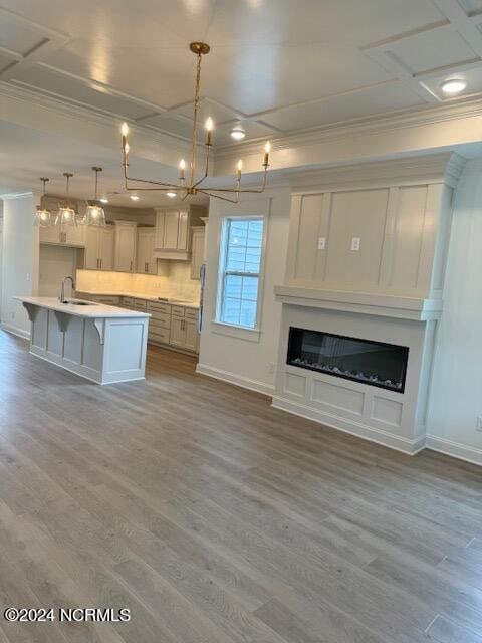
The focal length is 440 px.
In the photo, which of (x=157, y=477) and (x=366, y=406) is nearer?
(x=157, y=477)

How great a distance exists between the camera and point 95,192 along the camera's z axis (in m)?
6.96

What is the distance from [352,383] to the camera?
436cm

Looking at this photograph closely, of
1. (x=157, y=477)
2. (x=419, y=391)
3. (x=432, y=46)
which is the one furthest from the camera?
(x=419, y=391)

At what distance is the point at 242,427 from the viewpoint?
4.28 meters

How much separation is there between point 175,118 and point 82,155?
3.99 ft

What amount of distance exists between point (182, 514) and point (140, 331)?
3308 mm

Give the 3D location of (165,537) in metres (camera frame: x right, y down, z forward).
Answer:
(-0.43, 1.21, 2.46)

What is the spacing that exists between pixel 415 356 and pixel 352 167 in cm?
192

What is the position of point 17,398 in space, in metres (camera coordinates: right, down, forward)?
(-2.33, 0.80, 4.55)

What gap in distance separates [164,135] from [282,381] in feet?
9.72

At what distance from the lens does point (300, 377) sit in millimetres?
4809

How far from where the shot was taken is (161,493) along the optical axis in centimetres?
293

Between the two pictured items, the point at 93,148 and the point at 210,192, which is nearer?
the point at 93,148

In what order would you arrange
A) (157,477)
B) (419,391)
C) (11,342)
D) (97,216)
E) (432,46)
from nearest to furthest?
1. (432,46)
2. (157,477)
3. (419,391)
4. (97,216)
5. (11,342)

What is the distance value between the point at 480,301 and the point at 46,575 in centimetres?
376

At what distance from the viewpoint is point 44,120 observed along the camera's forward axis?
3891mm

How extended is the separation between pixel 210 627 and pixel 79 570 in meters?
0.72

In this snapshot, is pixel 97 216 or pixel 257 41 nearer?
pixel 257 41

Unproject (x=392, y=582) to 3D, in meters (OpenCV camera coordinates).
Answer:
(0.78, 1.34, 2.25)

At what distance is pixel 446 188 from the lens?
3824 mm

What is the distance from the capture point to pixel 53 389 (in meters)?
4.99

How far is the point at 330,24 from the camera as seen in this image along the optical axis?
2480mm
